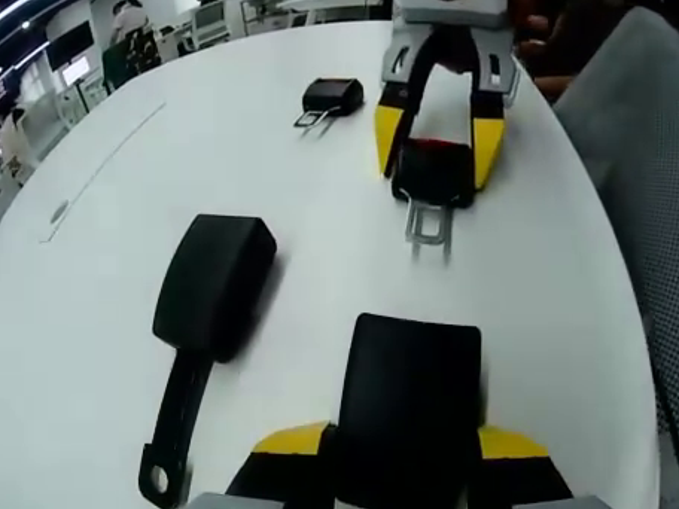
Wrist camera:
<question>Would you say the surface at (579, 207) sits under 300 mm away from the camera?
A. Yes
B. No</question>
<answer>A.</answer>
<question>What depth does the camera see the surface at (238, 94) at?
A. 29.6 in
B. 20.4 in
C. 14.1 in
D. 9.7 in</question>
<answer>C.</answer>
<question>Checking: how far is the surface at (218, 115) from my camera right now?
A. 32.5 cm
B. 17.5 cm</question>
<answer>A.</answer>
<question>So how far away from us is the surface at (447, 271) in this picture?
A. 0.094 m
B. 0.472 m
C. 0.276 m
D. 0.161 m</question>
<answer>D.</answer>
